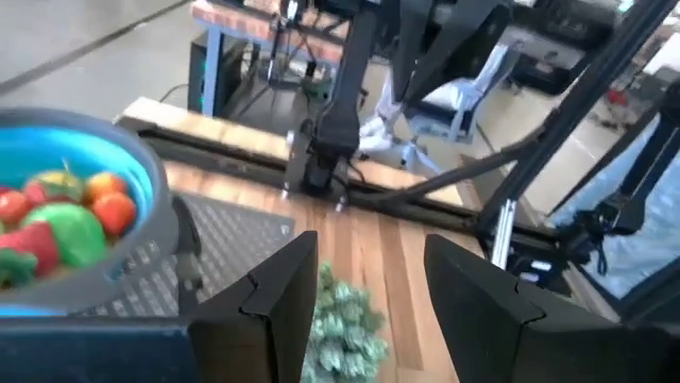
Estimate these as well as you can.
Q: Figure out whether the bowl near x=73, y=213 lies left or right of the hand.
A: left
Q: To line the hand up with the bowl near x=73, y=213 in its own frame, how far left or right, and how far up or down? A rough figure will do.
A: left: 20 cm; down: 4 cm
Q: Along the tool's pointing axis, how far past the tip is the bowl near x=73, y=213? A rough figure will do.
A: 13 cm
